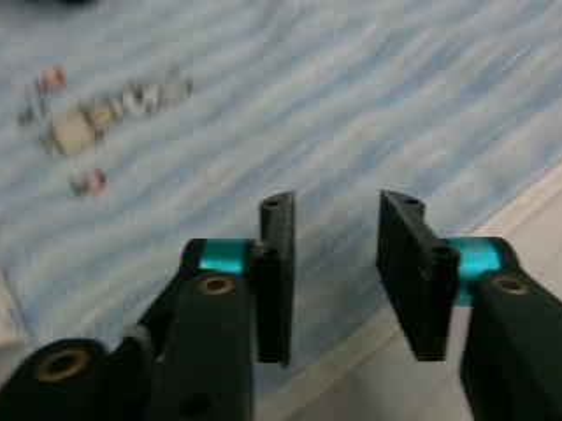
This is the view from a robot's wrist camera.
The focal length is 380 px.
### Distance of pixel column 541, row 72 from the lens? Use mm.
147mm

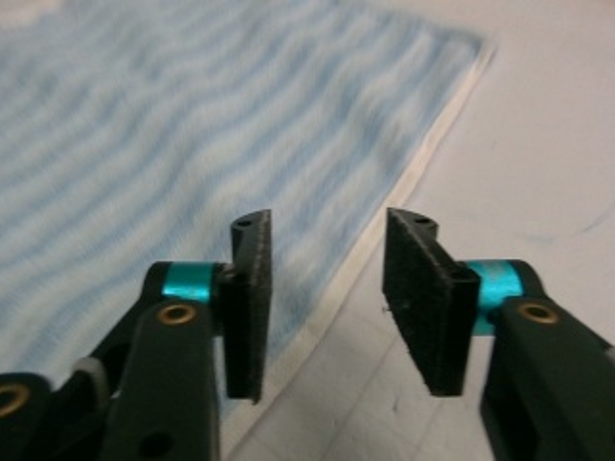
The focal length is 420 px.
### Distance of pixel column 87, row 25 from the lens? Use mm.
246mm

